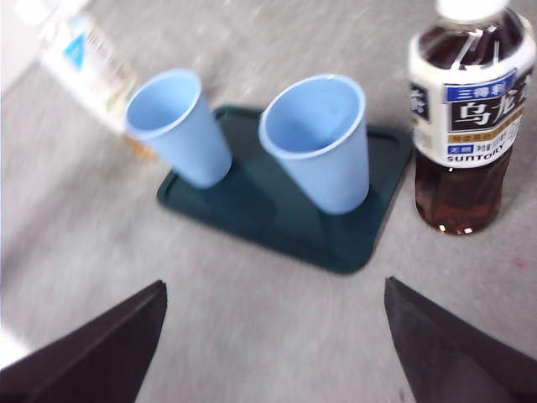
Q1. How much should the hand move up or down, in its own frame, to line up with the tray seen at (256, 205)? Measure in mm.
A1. Down by 78 mm.

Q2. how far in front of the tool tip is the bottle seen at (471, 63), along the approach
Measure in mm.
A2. Roughly 88 mm.

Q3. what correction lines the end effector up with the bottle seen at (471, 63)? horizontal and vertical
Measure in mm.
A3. Right by 93 mm / up by 68 mm.

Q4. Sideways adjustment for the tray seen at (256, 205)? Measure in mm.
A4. Left by 21 mm.

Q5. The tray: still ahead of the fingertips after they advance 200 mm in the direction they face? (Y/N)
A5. Y.

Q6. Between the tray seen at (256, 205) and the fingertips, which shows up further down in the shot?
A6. The fingertips.

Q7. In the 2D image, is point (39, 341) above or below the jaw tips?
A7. Below.

